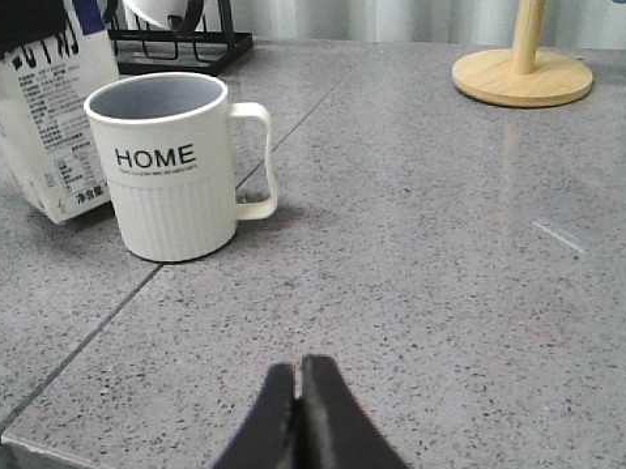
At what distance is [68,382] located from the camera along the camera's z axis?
0.309 meters

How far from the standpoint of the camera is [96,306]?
14.15 inches

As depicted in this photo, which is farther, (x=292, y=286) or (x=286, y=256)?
(x=286, y=256)

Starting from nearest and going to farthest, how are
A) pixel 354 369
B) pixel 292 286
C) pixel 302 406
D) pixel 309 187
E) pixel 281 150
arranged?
pixel 302 406 < pixel 354 369 < pixel 292 286 < pixel 309 187 < pixel 281 150

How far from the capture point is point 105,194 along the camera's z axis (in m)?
0.433

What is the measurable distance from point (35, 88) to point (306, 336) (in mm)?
222

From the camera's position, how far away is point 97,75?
0.402 meters

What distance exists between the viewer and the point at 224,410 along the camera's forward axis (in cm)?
28.7

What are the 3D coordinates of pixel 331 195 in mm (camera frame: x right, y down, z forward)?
(13, -28, 455)

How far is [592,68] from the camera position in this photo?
2.106 feet

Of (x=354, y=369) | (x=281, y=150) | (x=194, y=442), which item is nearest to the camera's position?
(x=194, y=442)

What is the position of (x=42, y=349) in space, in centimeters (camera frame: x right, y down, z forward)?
(-14.0, 5.9, 33.1)

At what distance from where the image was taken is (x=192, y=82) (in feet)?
1.301

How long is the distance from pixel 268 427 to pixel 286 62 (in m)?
0.686

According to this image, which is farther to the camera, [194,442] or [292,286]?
[292,286]

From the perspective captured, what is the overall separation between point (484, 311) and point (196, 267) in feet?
0.555

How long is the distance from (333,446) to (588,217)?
1.207ft

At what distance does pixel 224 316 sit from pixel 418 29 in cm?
54.7

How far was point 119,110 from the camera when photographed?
0.389 meters

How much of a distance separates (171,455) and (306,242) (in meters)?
0.170

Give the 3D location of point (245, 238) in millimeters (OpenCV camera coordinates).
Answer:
(-44, 3, 412)

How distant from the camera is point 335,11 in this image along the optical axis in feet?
2.582
